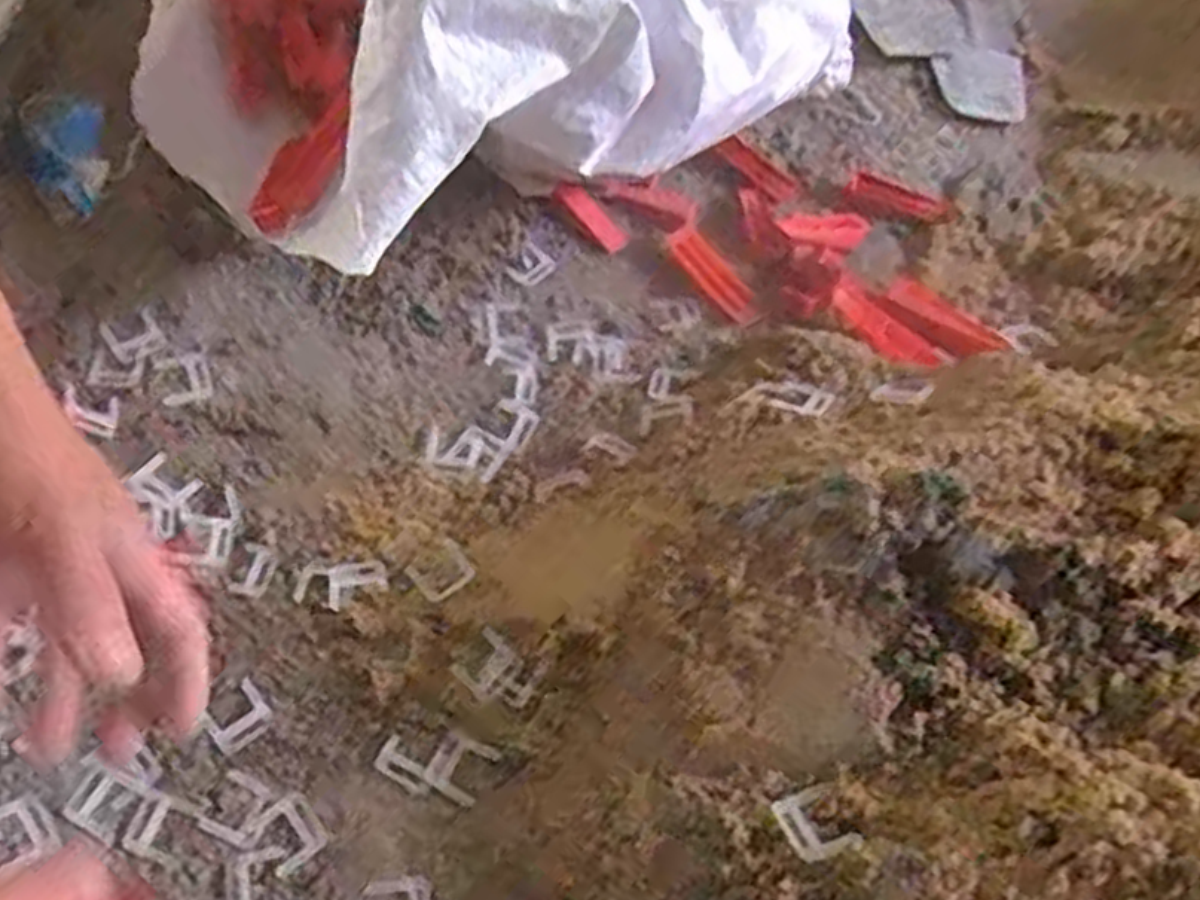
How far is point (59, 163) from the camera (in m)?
0.650
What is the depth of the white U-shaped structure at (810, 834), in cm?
47.0
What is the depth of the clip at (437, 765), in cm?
54.9
